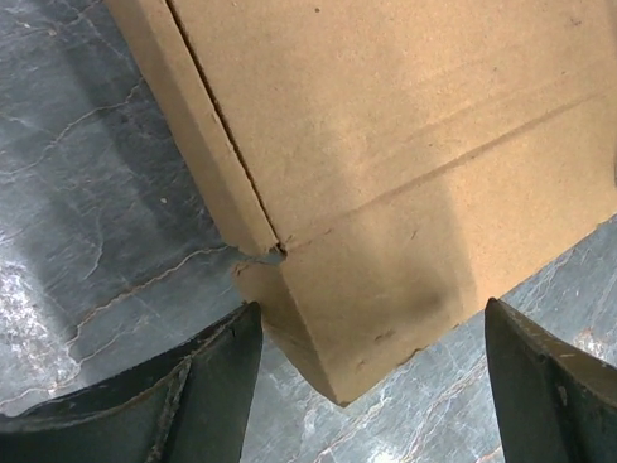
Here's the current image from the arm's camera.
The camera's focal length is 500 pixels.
- How far is the box seen at (384, 174) from the end of the gripper fingers?
A: 17.6 centimeters
B: 8.7 centimeters
C: 2.2 centimeters
D: 4.3 centimeters
- D
